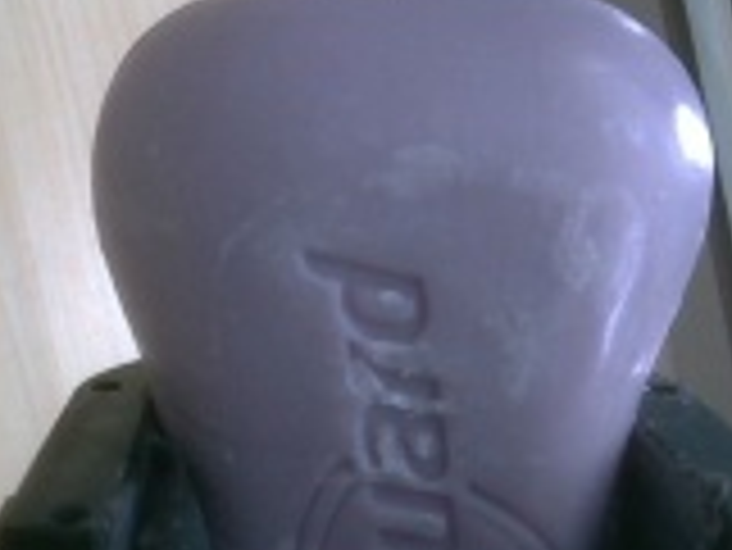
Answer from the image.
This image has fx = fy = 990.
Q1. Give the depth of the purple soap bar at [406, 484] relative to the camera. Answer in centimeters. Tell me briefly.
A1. The distance between the lens and the purple soap bar at [406, 484] is 7.2 cm.

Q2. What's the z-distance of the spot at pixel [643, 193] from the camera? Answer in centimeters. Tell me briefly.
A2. The spot at pixel [643, 193] appears at a camera distance of 7.5 cm.

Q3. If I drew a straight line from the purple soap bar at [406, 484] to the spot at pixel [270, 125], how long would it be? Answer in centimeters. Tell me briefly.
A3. Straight-line distance, the purple soap bar at [406, 484] to the spot at pixel [270, 125]: 2.8 cm.

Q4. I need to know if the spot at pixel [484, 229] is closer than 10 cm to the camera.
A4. yes

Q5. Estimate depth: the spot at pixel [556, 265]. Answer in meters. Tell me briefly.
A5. Seen from the camera, the spot at pixel [556, 265] lies at a depth of 0.073 m.

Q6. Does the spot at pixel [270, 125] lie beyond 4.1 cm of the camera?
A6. yes

